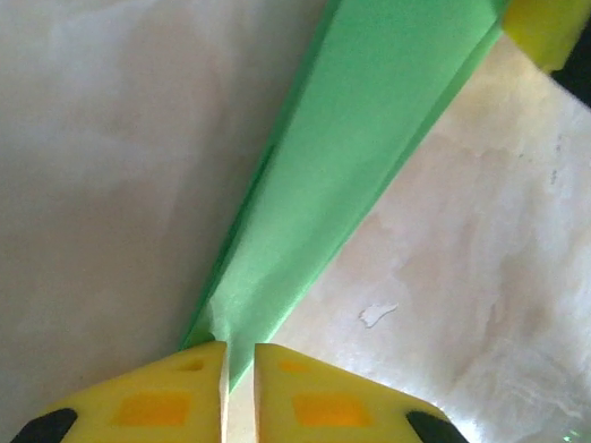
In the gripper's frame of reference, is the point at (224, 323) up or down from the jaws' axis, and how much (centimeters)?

0.6 up

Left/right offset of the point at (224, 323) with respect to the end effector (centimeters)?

0.4 left

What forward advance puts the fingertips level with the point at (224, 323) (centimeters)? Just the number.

0.6

